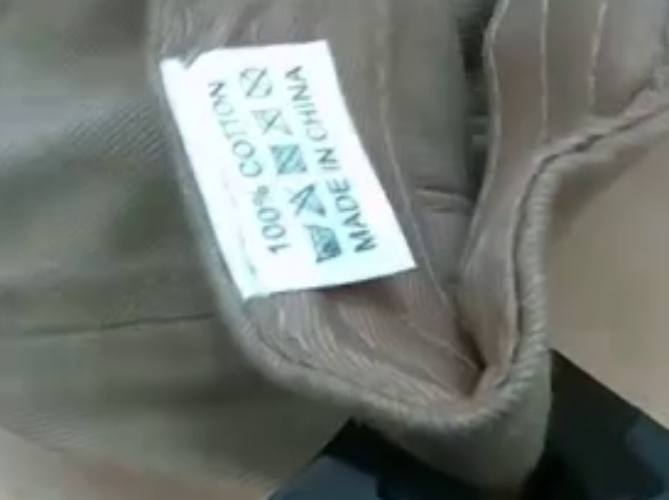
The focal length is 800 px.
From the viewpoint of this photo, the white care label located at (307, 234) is 86 mm away.
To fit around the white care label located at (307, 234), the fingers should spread 18 mm.
